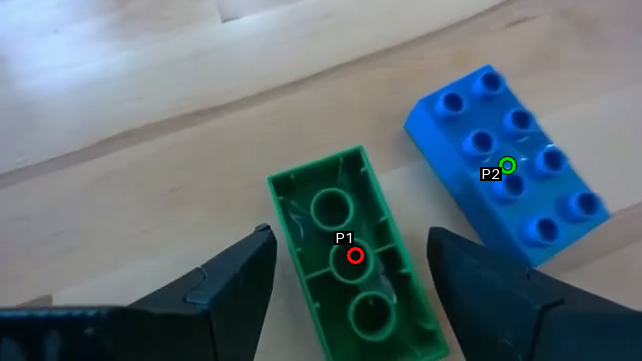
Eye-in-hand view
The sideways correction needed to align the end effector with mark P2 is 5 cm right.
